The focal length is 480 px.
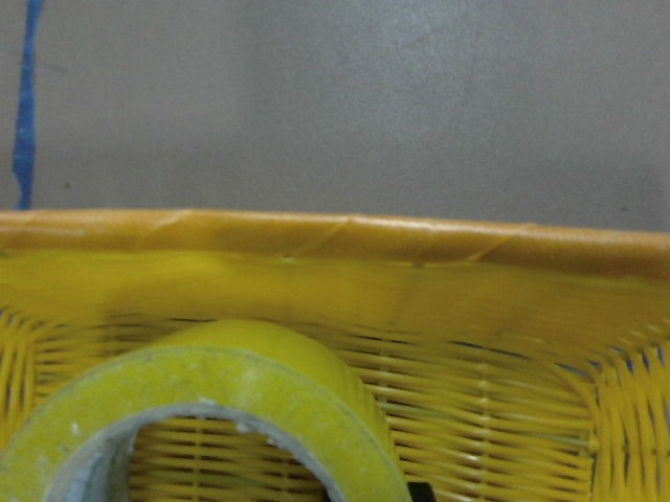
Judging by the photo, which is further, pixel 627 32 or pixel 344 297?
pixel 627 32

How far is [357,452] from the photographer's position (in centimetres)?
11.2

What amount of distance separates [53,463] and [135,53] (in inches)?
6.46

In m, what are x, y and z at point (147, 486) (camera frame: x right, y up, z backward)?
(-0.072, -0.091, -0.185)

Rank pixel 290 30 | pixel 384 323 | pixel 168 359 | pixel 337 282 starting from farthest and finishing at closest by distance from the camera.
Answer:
pixel 290 30 → pixel 384 323 → pixel 337 282 → pixel 168 359

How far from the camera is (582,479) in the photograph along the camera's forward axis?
177mm

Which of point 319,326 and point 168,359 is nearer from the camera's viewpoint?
point 168,359

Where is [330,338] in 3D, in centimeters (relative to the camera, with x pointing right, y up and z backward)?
(-0.2, -3.4, -18.3)

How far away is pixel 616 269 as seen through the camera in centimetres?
12.2

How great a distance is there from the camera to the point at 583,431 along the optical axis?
17.8cm

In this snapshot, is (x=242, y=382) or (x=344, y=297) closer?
(x=242, y=382)

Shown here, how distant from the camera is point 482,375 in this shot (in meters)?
0.18

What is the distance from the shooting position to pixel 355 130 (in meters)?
0.20

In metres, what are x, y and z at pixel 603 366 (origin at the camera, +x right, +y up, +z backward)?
(0.094, -0.041, -0.169)

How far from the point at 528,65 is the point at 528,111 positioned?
0.061 ft

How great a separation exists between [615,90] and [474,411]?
0.14 meters

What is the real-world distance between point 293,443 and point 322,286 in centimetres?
5.5

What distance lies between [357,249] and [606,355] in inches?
4.04

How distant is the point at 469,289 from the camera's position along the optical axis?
0.15 metres

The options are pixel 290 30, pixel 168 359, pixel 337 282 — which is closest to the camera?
pixel 168 359

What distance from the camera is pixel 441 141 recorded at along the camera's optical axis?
0.640ft

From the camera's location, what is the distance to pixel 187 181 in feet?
0.66

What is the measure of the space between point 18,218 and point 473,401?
0.523ft
